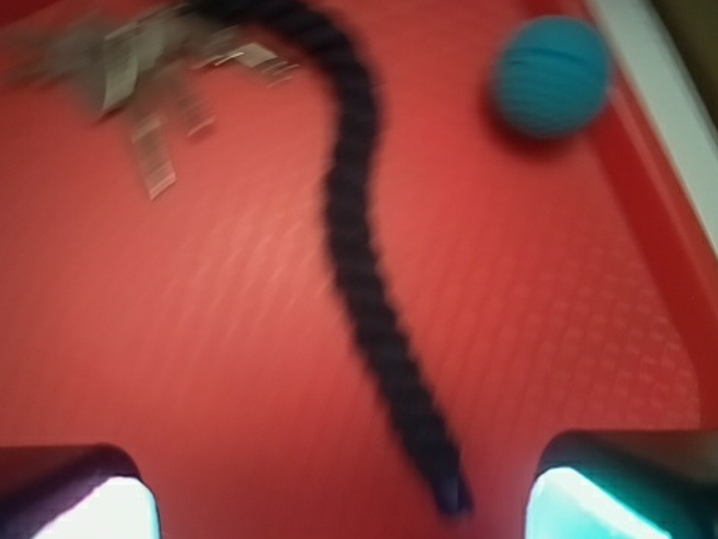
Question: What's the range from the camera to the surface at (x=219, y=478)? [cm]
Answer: I'd estimate 16.5 centimetres.

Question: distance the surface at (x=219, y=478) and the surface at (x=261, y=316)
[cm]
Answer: Around 5.8 centimetres, point to point.

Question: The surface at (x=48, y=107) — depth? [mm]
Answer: The camera is 177 millimetres from the surface at (x=48, y=107).

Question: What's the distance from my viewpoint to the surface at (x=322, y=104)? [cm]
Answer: About 19.0 centimetres.

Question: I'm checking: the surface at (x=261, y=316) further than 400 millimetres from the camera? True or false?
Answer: false

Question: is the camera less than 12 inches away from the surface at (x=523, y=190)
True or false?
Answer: true

